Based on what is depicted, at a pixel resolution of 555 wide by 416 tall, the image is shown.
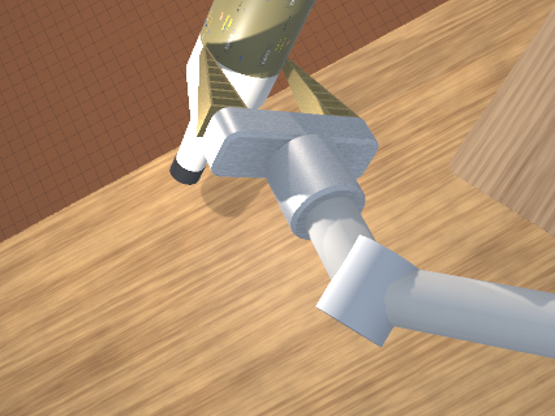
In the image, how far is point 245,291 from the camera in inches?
39.01

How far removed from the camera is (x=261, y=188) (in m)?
1.013

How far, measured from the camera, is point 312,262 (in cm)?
98.4

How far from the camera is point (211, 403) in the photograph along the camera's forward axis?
0.972 m

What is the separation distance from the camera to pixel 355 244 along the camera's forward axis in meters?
0.595

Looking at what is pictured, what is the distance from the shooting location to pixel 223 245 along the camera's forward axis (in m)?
1.006

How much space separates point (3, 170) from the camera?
190.6 centimetres

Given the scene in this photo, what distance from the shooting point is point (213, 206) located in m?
1.018
